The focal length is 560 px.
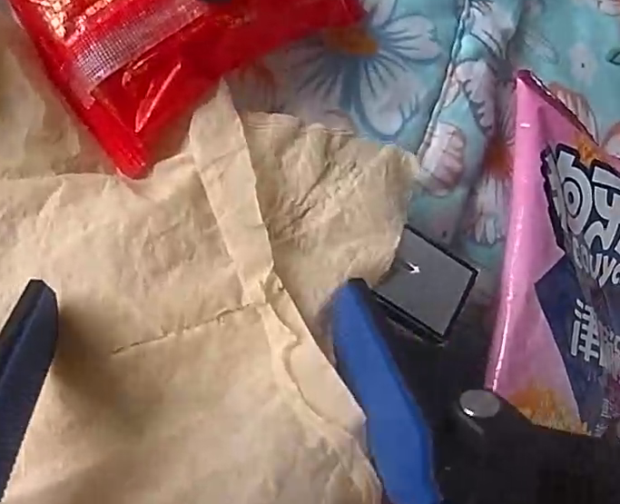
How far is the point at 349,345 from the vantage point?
0.12m

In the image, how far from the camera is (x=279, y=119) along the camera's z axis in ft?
0.49

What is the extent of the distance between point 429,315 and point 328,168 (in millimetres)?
46

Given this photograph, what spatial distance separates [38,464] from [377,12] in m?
0.17

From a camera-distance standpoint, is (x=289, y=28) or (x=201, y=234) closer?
(x=201, y=234)

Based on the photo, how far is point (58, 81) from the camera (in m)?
0.14

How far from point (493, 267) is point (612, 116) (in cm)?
10.1

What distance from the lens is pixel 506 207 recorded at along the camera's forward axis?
19.7cm

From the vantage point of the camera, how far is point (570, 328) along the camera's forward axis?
167 millimetres

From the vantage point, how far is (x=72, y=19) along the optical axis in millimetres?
130

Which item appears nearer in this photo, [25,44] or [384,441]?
[384,441]

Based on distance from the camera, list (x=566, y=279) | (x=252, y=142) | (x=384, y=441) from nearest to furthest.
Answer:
(x=384, y=441), (x=252, y=142), (x=566, y=279)

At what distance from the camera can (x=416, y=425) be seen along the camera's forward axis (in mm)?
82

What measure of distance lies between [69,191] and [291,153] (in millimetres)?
59

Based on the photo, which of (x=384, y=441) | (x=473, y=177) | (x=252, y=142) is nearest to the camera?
(x=384, y=441)

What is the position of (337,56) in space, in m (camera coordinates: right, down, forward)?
(0.010, -0.062, 0.174)

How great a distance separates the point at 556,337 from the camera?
0.533 feet

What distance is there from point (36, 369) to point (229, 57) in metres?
0.10

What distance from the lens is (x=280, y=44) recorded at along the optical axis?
0.518ft

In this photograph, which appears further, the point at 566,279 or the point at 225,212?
the point at 566,279

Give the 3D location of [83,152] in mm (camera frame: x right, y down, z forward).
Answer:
(-63, -28, 147)

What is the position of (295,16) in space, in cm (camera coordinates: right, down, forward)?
(-0.3, -6.8, 15.4)

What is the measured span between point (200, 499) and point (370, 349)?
4.5cm
